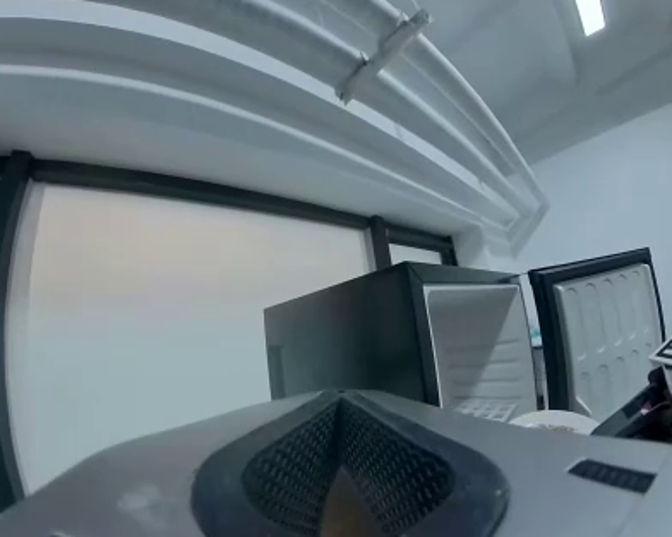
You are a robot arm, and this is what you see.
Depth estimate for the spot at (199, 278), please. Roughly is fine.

Roughly 35 inches.

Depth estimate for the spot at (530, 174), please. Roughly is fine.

Roughly 63 inches.

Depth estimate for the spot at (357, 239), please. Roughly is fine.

Roughly 57 inches.

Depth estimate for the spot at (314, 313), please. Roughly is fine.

Roughly 14 inches.

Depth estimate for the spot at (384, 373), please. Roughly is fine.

Roughly 10 inches.

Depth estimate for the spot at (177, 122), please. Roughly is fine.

Roughly 26 inches.

